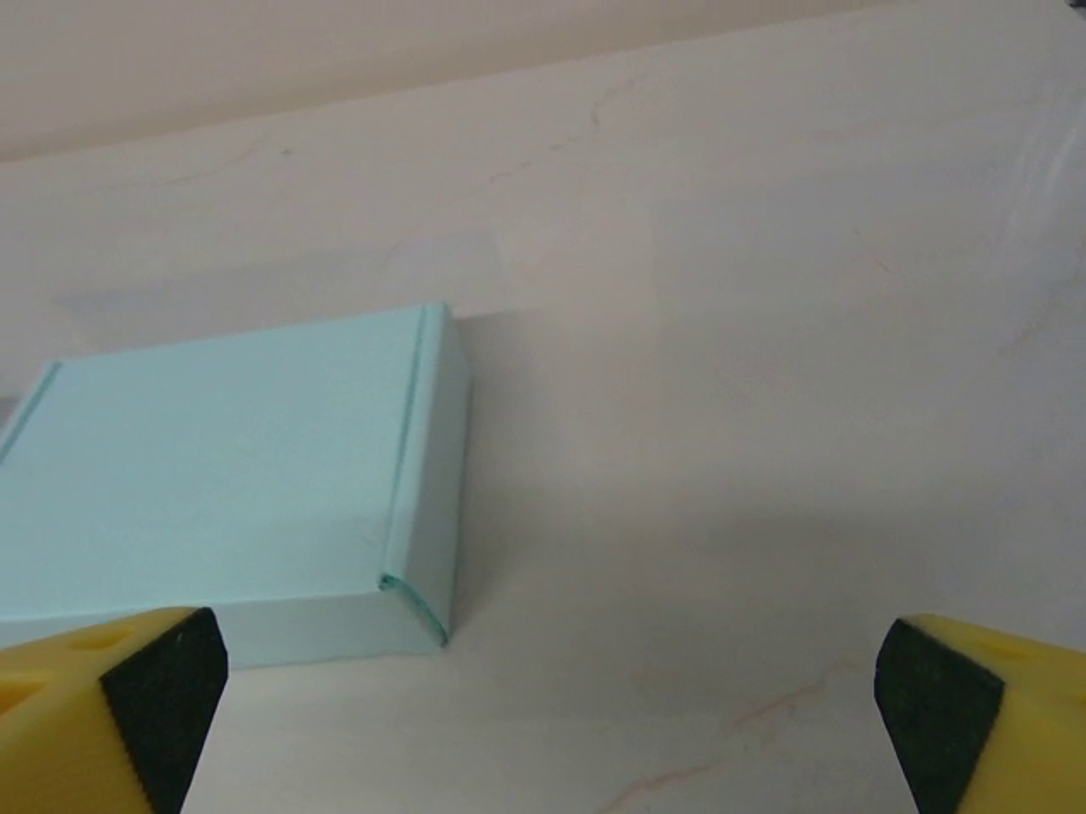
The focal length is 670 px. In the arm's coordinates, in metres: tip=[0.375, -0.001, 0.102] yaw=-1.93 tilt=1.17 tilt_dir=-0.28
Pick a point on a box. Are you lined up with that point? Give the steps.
Box: at (262, 475)
Spot straight below the gripper: (611, 775)
Error right in the picture ≈ -0.090 m
Error up in the picture ≈ 0.070 m
Picture right, in the arm's axes = (cos(yaw), sin(yaw)) = (cos(-1.93), sin(-1.93)) = (-0.352, -0.936)
Picture up, in the arm's axes = (-sin(yaw), cos(yaw)) = (0.936, -0.352)
Move = error right · picture right + error up · picture up = -0.090 · (-0.352, -0.936) + 0.070 · (0.936, -0.352) = (0.097, 0.060) m
New position = tip + move = (0.375, -0.001) + (0.097, 0.060) = (0.472, 0.059) m
Length of the move = √(0.097² + 0.060²) = 0.114 m
Lined up (within 0.02 m)? 0.114 ≥ 0.02, so no
